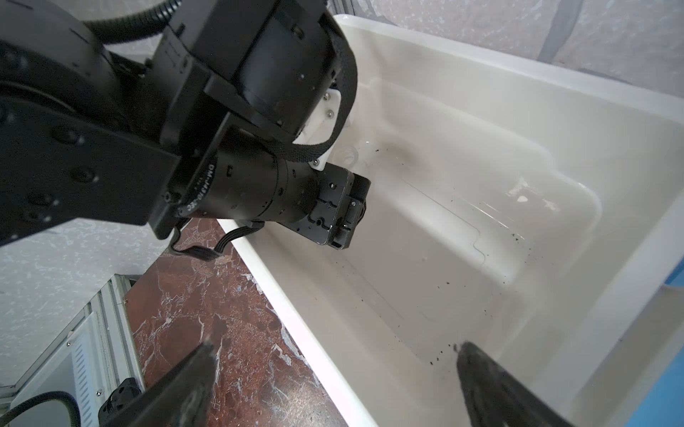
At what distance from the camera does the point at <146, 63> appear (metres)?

Its depth is about 0.116 metres.

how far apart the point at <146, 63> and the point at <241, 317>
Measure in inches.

13.3 inches

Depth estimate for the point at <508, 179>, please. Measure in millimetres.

239 millimetres, roughly.

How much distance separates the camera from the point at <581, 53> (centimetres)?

Around 31.1 centimetres.

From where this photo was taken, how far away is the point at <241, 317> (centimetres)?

It's roughly 37.0 centimetres from the lens.

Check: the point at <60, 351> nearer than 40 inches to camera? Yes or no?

yes

